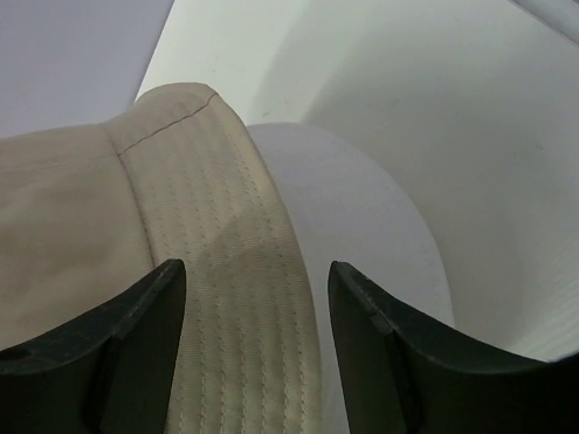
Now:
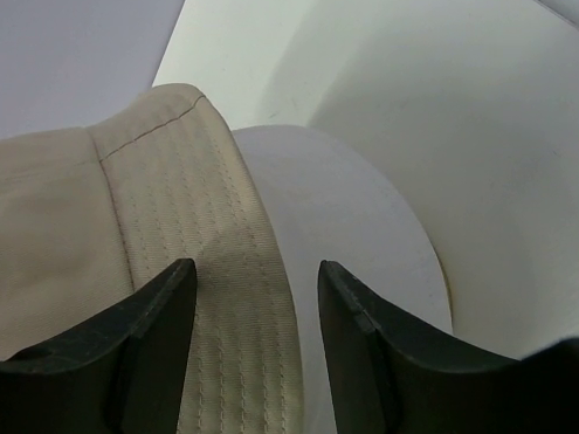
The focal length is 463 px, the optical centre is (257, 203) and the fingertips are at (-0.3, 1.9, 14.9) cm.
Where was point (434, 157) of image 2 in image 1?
[427, 154]
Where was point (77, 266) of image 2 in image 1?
[102, 253]
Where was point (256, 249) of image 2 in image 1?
[272, 233]
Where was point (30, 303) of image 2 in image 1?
[62, 292]
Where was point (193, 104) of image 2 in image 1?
[207, 102]
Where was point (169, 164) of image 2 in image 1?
[186, 157]
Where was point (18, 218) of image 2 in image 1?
[45, 211]
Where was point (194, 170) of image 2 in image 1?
[212, 162]
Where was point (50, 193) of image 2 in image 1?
[75, 188]
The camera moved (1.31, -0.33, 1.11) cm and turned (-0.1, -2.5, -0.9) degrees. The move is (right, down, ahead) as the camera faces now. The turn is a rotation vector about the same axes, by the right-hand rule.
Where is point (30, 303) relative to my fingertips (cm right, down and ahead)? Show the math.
Match in image 1: (62, 292)
Lens distortion: small
Corrected for the turn = (62, 292) rotated by (0.1, 2.5, 0.9) degrees = (84, 287)
Disparity in x = 84 − 30 = 54 px
Pixels from centre = 84 − 257 = -173 px
Depth = (focal length × move right − pixels from centre × move ahead) ÷ disparity = (463 × 1.31 − (-173) × 1.11) ÷ 54 = (606.53 − (-192.03)) ÷ 54 = 798.56 ÷ 54 = 14.8 cm
Right of the camera = (x − centre x) × depth ÷ focal length = (30 − 257) × 14.8 ÷ 463 = -7.3 cm
Down from the camera = (y − centre y) × depth ÷ focal length = (303 − 203) × 14.8 ÷ 463 = 3.2 cm
From the fingertips = (right, down, depth) − fingertips = (-7.3, 3.2, 14.8) − (-0.3, 1.9, 14.9) = (-7.0, 1.3, -0.1) cm
Would the fingertips close on that exact spot? no
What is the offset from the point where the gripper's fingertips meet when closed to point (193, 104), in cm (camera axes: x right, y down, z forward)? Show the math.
Match in image 1: (207, 102)
Lens distortion: small
Corrected for the turn = (207, 102) rotated by (0.1, 2.5, 0.9) degrees = (229, 101)
Disparity in x = 229 − 193 = 36 px
Pixels from centre = 229 − 257 = -28 px
Depth = (focal length × move right − pixels from centre × move ahead) ÷ disparity = (463 × 1.31 − (-28) × 1.11) ÷ 36 = (606.53 − (-31.08)) ÷ 36 = 637.61 ÷ 36 = 17.7 cm
Right of the camera = (x − centre x) × depth ÷ focal length = (193 − 257) × 17.7 ÷ 463 = -2.4 cm
Down from the camera = (y − centre y) × depth ÷ focal length = (104 − 203) × 17.7 ÷ 463 = -3.8 cm
From the fingertips = (right, down, depth) − fingertips = (-2.4, -3.8, 17.7) − (-0.3, 1.9, 14.9) = (-2.1, -5.7, 2.8) cm
Would the fingertips close on that exact spot? no
